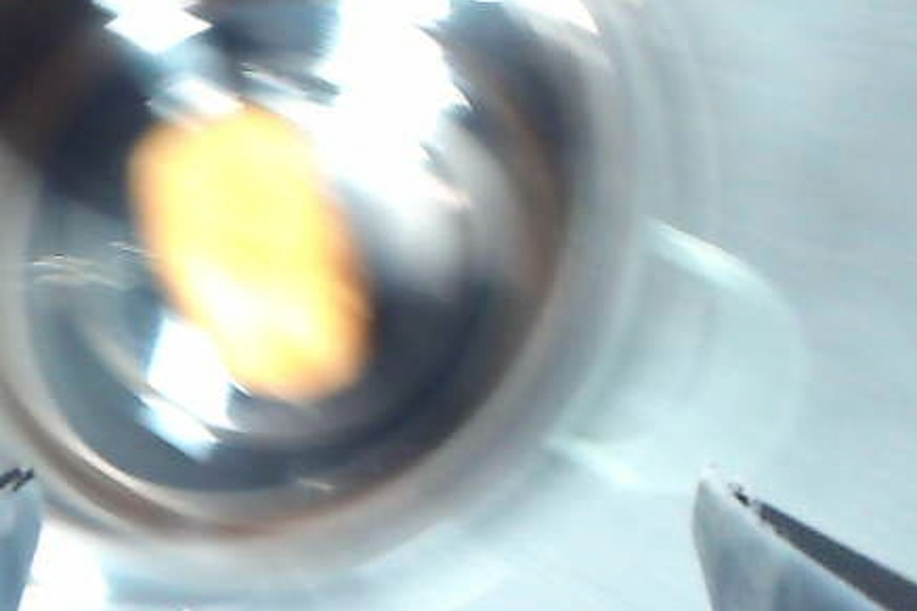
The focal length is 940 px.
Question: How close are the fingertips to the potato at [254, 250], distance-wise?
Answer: Approx. 0.150 m.

